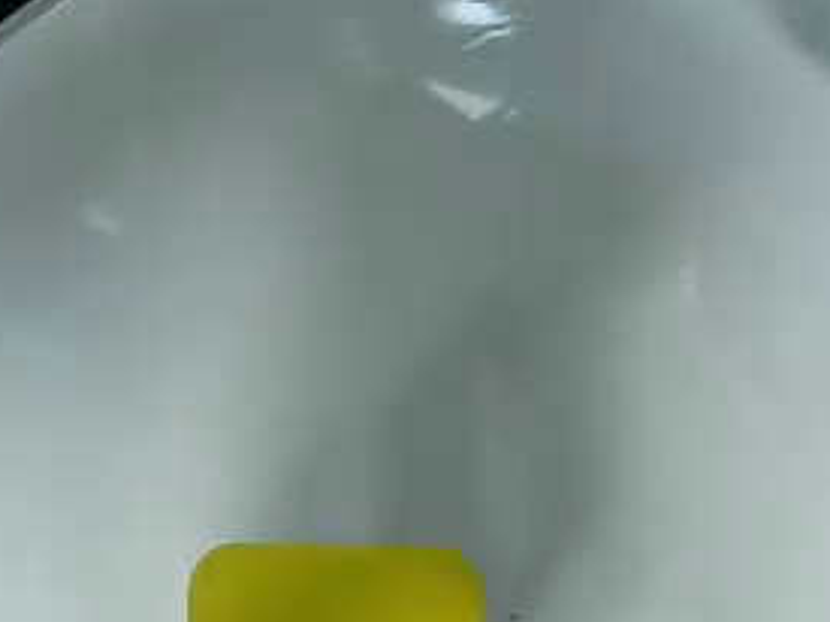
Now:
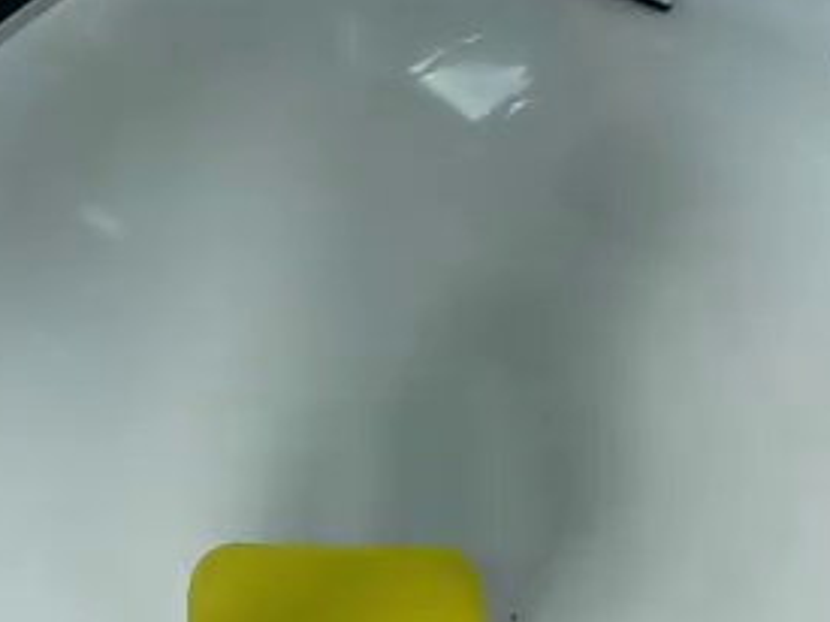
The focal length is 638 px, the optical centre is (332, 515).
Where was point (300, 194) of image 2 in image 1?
[299, 197]
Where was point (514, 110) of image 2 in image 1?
[511, 113]
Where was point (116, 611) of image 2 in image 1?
[116, 612]
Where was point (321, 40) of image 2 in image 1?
[321, 43]
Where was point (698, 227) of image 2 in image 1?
[696, 230]
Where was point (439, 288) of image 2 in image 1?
[438, 290]
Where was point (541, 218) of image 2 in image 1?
[540, 221]
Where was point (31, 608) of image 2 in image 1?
[31, 609]
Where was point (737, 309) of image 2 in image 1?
[735, 312]
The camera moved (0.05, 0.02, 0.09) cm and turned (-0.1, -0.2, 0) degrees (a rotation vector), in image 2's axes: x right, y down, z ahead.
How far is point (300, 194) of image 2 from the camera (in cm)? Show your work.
In image 1: (299, 197)
Lens distortion: too large to triangulate
Depth by eye: about 17.1 cm
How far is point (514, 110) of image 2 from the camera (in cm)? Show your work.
In image 1: (511, 113)
Lens distortion: too large to triangulate
Depth by eye: about 16.7 cm
